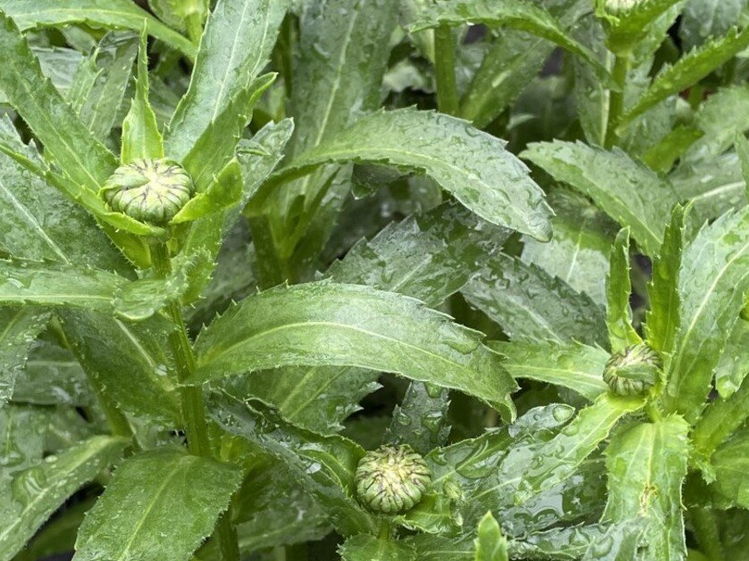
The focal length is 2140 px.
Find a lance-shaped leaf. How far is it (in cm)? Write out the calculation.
Pixel: (349, 337)
Edge pixels: (209, 324), (496, 362)
Size in pixels = sqrt((496 - 209)^2 + (362 - 324)^2) = 290 px
True size: about 8.0 cm
Distance = focal length * true size / size in pixels = 2140 * 8.0 / 290 = 59.0 cm
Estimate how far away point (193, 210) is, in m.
0.57
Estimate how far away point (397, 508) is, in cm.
59.9
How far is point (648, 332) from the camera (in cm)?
62.1
